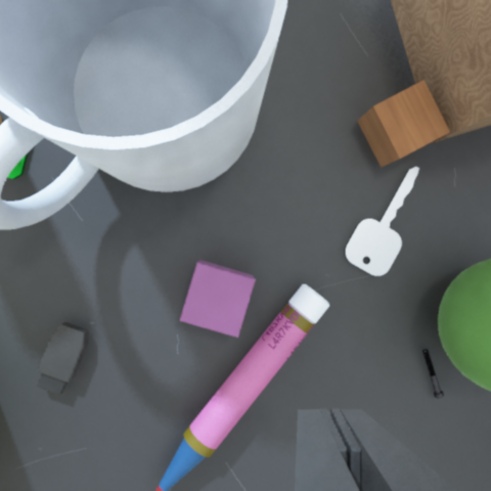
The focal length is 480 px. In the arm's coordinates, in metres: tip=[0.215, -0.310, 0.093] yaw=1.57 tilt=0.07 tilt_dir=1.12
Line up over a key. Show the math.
Key: at (378, 234)
Spot straight below the gripper: (287, 351)
Gap right in the image ≈ 0.046 m
Gap up in the image ≈ 0.054 m
Image right, in the arm's axes = (cos(yaw), sin(yaw)) = (cos(1.57), sin(1.57)) = (0.001, 1.000)
Image up, in the arm's axes = (-sin(yaw), cos(yaw)) = (-1.000, 0.001)
Move = gap right × image right + gap up × image up = 0.046 × (0.001, 1.000) + 0.054 × (-1.000, 0.001) = (-0.054, 0.046) m
New position = tip + move = (0.215, -0.310) + (-0.054, 0.046) = (0.161, -0.264) m
Length of the move = √((-0.054)² + 0.046²) = 0.071 m
Lined up before the move (within 0.02 m)? 0.071 ≥ 0.02, so no
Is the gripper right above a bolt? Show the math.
Bolt: at (433, 374)
Spot straight below the gripper: (287, 351)
Gap right in the image ≈ 0.073 m
Gap up in the image ≈ -0.015 m
Image right, in the arm's axes = (cos(yaw), sin(yaw)) = (cos(1.57), sin(1.57)) = (0.001, 1.000)
Image up, in the arm's axes = (-sin(yaw), cos(yaw)) = (-1.000, 0.001)
Move = gap right × image right + gap up × image up = 0.073 × (0.001, 1.000) + (-0.015) × (-1.000, 0.001) = (0.015, 0.073) m
New position = tip + move = (0.215, -0.310) + (0.015, 0.073) = (0.230, -0.237) m
Length of the move = √(0.015² + 0.073²) = 0.075 m
Lined up (within 0.02 m)? 0.075 ≥ 0.02, so no
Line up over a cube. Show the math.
Cube: at (403, 124)
Spot straight below the gripper: (287, 351)
Gap right in the image ≈ 0.050 m
Gap up in the image ≈ 0.102 m
Image right, in the arm's axes = (cos(yaw), sin(yaw)) = (cos(1.57), sin(1.57)) = (0.001, 1.000)
Image up, in the arm's axes = (-sin(yaw), cos(yaw)) = (-1.000, 0.001)
Move = gap right × image right + gap up × image up = 0.050 × (0.001, 1.000) + 0.102 × (-1.000, 0.001) = (-0.102, 0.050) m
New position = tip + move = (0.215, -0.310) + (-0.102, 0.050) = (0.113, -0.260) m
Length of the move = √((-0.102)² + 0.050²) = 0.114 m
Lined up before the move (within 0.02 m)? 0.114 ≥ 0.02, so no
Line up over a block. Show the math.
Block: at (218, 298)
Spot straight below the gripper: (287, 351)
Gap right in the image ≈ -0.032 m
Gap up in the image ≈ 0.026 m
Image right, in the arm's axes = (cos(yaw), sin(yaw)) = (cos(1.57), sin(1.57)) = (0.001, 1.000)
Image up, in the arm's axes = (-sin(yaw), cos(yaw)) = (-1.000, 0.001)
Move = gap right × image right + gap up × image up = -0.032 × (0.001, 1.000) + 0.026 × (-1.000, 0.001) = (-0.026, -0.032) m
New position = tip + move = (0.215, -0.310) + (-0.026, -0.032) = (0.189, -0.342) m
Length of the move = √((-0.026)² + (-0.032)²) = 0.041 m
Lined up before the move (within 0.02 m)? 0.041 ≥ 0.02, so no
